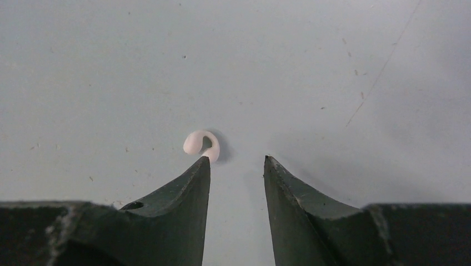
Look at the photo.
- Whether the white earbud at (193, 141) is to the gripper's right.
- no
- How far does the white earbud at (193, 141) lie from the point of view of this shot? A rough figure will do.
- 18 cm
